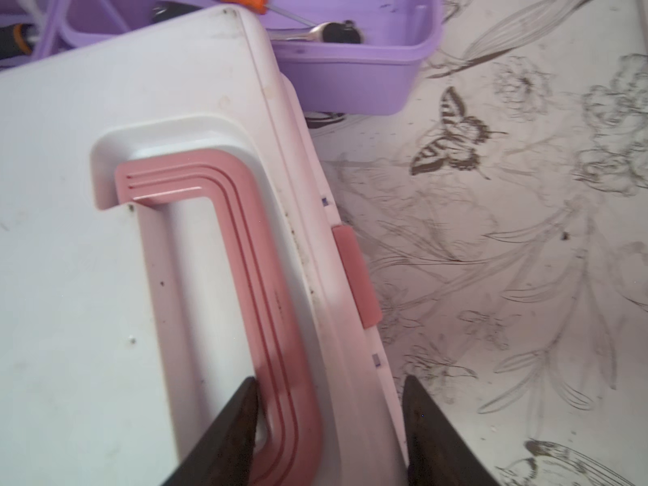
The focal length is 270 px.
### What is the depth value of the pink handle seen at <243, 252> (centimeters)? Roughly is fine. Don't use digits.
Ten centimetres.

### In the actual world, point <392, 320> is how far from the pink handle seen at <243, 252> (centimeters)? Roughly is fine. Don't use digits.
Fifteen centimetres.

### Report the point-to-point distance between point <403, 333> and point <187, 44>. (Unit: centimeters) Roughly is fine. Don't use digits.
Twenty-one centimetres.

